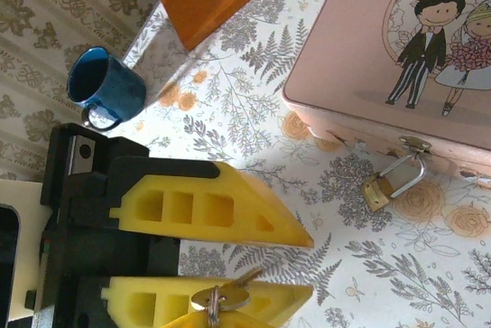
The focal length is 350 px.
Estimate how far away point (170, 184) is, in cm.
12.1
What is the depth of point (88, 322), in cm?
12.8
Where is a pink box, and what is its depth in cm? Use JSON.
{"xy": [368, 60], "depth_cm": 28.9}
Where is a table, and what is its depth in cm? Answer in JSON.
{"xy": [422, 277], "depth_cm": 30.4}
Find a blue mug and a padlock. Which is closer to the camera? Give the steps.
Blue mug: at (107, 87), depth ≈ 48.7 cm
Padlock: at (377, 194), depth ≈ 32.0 cm
Compare the depths: 32.0 < 48.7
Answer: padlock
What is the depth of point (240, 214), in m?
0.113
